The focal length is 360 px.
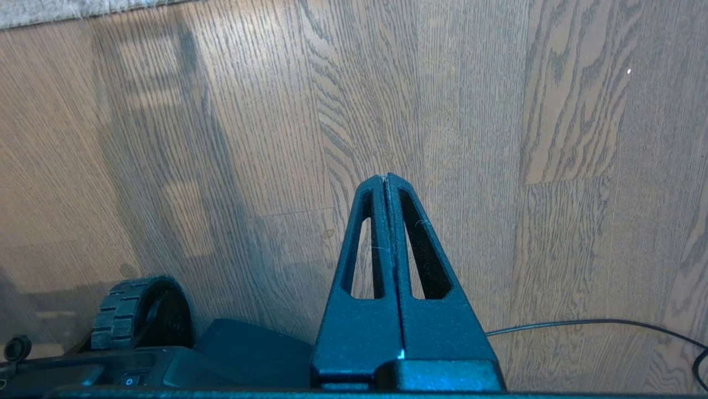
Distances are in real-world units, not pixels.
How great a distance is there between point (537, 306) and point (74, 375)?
0.601 metres

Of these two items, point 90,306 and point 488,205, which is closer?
point 488,205

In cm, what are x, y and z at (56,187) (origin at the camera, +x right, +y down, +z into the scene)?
(-41.0, -2.4, 48.9)

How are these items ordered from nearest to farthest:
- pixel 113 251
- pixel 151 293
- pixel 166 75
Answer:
pixel 166 75 → pixel 151 293 → pixel 113 251

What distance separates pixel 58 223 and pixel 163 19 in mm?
335

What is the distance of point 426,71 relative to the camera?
41.9 centimetres

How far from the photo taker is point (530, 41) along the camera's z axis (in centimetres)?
40.4

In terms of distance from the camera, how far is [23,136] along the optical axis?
459 millimetres

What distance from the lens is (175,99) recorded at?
43.9 centimetres

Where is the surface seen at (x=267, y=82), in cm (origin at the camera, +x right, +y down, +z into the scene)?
(-10.5, -14.7, 43.0)

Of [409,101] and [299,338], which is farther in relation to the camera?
[299,338]

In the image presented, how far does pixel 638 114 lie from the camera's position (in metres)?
0.440

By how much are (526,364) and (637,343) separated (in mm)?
185

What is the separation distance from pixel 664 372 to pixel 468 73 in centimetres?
63.8

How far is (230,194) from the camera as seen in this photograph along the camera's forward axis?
1.612ft

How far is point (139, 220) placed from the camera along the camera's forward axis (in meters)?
0.511

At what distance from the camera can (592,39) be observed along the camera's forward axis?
15.89 inches

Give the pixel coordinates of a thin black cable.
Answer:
[597, 322]
